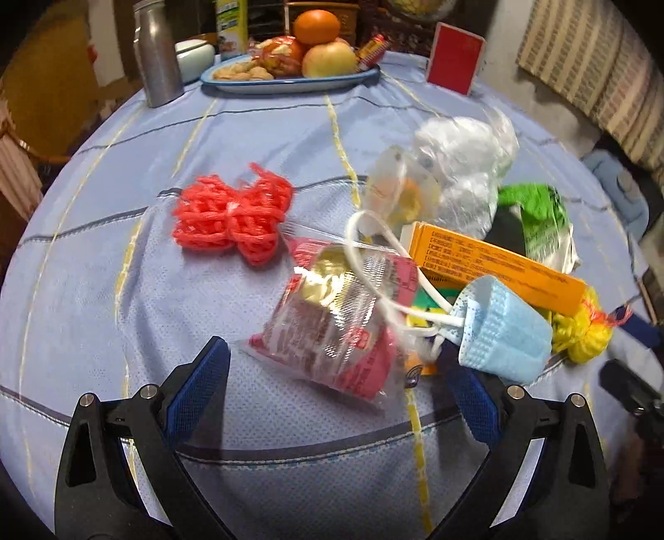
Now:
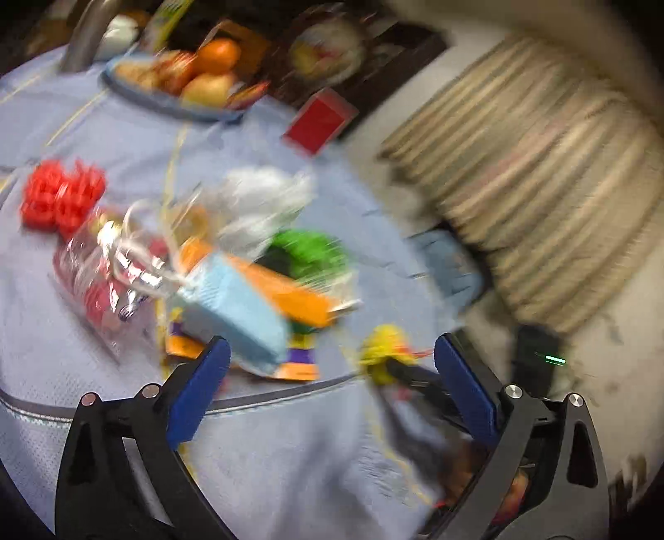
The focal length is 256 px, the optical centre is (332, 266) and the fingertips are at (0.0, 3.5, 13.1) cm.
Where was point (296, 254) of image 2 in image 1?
[527, 214]
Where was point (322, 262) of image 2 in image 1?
[547, 219]
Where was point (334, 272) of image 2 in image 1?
[557, 227]
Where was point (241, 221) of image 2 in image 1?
[459, 184]
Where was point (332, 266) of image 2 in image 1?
[555, 221]
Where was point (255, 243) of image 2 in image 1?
[481, 208]
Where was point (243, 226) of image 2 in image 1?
[463, 190]
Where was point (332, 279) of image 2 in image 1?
[555, 236]
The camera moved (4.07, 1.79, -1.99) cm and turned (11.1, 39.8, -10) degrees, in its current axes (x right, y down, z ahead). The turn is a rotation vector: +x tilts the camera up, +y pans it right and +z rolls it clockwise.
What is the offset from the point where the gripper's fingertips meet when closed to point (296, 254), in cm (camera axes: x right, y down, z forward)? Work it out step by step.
In image 1: (527, 214)
Lens distortion: too large to triangulate
Estimated depth ≈ 18.3 cm
Right of the camera = (x - centre x) * depth / focal length = (296 - 332) * 18.3 / 256 = -2.6 cm
Down from the camera = (y - centre y) * depth / focal length = (254 - 266) * 18.3 / 256 = -0.9 cm
From the fingertips = (right, down, depth) - fingertips = (-2.6, -0.9, 18.3) - (0.0, 3.5, 13.1) = (-2.6, -4.4, 5.2) cm
Between the fingers? no
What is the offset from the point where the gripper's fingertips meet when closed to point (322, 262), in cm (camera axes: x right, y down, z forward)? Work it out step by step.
In image 1: (547, 219)
Lens distortion: too large to triangulate
Estimated depth ≈ 19.7 cm
Right of the camera = (x - centre x) * depth / focal length = (322 - 332) * 19.7 / 256 = -0.8 cm
Down from the camera = (y - centre y) * depth / focal length = (262 - 266) * 19.7 / 256 = -0.3 cm
From the fingertips = (right, down, depth) - fingertips = (-0.8, -0.3, 19.7) - (0.0, 3.5, 13.1) = (-0.8, -3.8, 6.6) cm
Between the fingers? no
